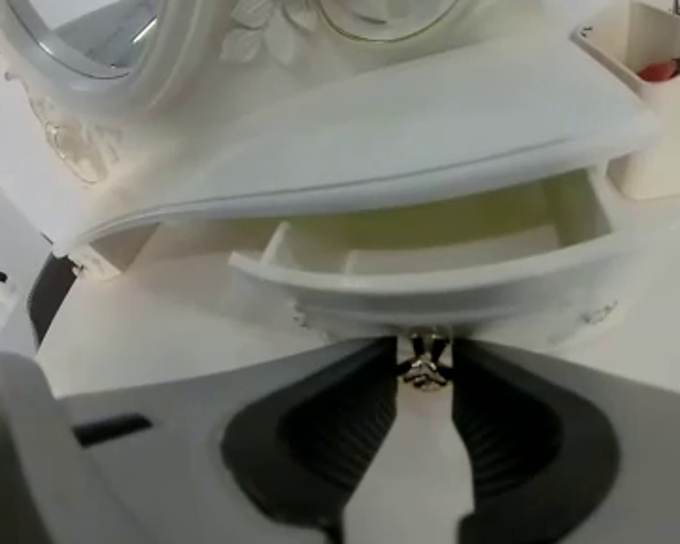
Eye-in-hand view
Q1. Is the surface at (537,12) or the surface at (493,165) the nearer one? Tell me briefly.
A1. The surface at (493,165) is closer.

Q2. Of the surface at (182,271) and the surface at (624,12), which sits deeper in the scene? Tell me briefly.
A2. It's the surface at (182,271).

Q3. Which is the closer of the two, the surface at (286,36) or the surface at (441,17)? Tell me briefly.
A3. The surface at (441,17) is the nearer one.

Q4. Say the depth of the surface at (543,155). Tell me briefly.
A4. Depth: 6.8cm.

